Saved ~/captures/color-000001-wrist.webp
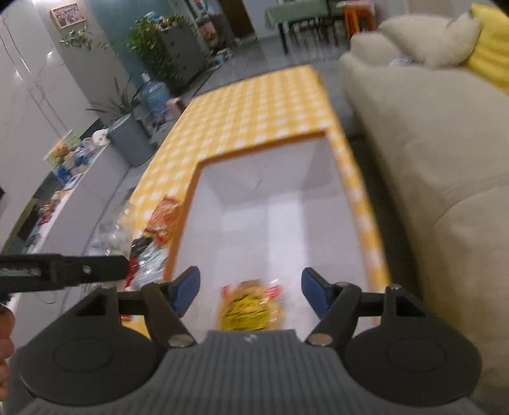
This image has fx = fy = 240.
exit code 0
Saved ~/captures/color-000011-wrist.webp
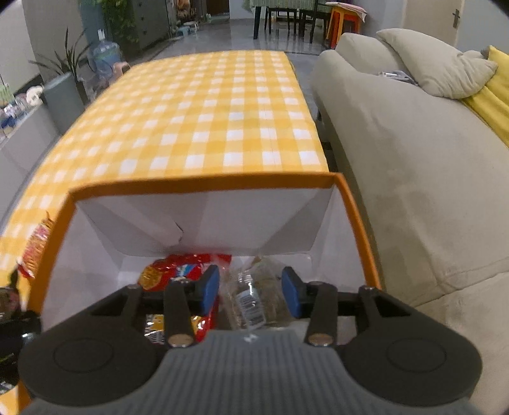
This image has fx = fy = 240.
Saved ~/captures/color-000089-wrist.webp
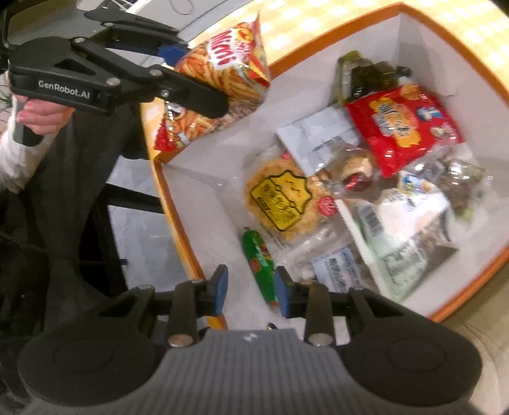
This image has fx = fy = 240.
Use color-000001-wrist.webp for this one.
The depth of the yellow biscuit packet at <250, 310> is 1 foot.
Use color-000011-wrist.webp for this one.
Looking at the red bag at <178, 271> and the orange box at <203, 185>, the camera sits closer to the orange box.
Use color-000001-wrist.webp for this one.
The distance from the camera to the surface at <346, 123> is 4 feet.
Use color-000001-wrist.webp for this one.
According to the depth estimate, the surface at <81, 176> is 5 feet from the camera.
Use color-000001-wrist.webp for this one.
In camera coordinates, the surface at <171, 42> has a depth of 8 feet.
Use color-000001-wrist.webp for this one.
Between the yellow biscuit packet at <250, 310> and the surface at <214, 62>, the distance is 15 feet.
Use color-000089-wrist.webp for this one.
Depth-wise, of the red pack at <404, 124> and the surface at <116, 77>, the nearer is the surface at <116, 77>.
